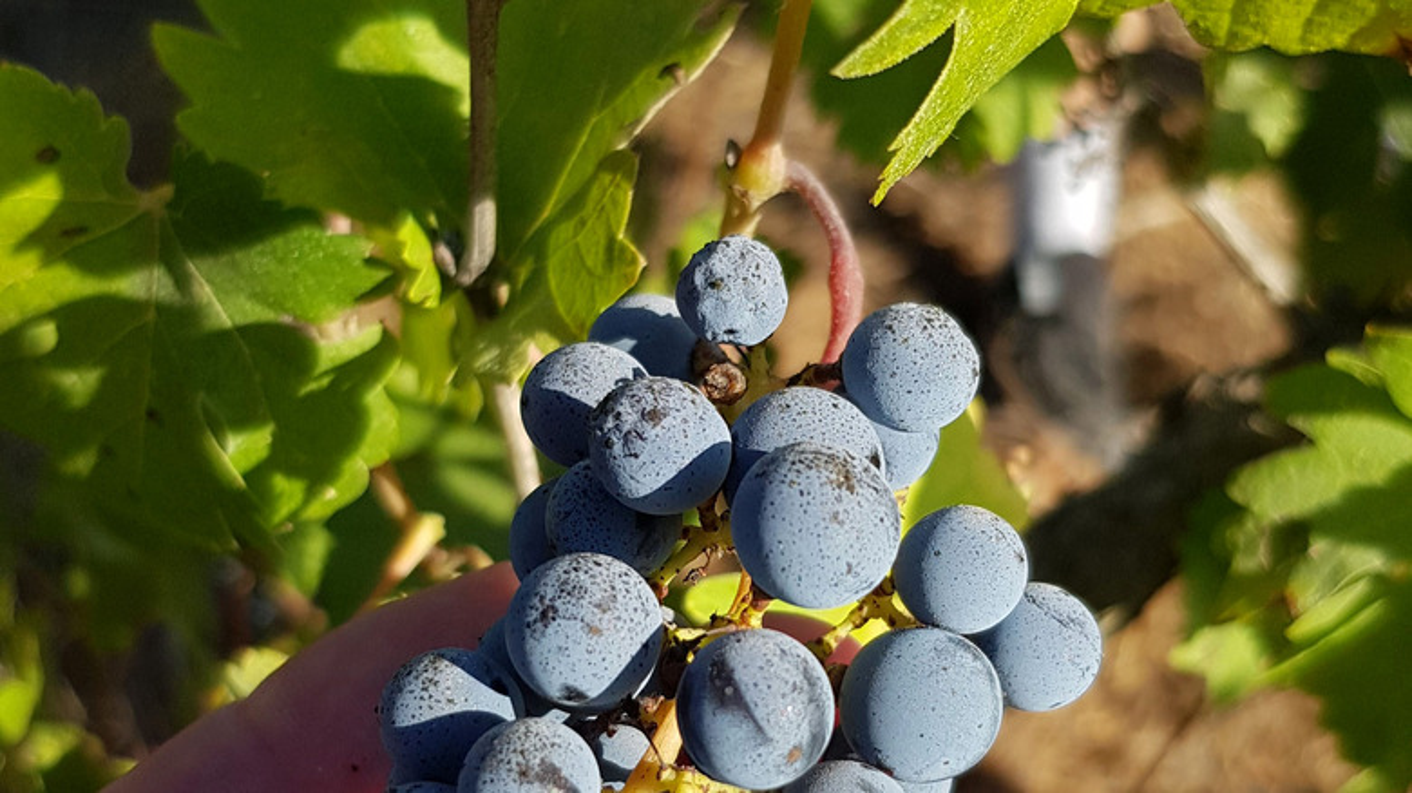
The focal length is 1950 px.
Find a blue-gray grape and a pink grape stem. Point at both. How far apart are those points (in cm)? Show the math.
Blue-gray grape: at (815, 525), depth ≈ 15.6 cm
Pink grape stem: at (837, 259), depth ≈ 19.2 cm
Difference across the image ≈ 2.4 cm
Depth difference = 19.2 - 15.6 = 3.6 cm
Straight-line distance = √(difference across the image² + depth difference²) = √(2.4² + 3.6²) = 4.3 cm
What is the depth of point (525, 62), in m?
0.21
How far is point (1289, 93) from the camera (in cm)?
28.7
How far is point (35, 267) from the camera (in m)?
0.21
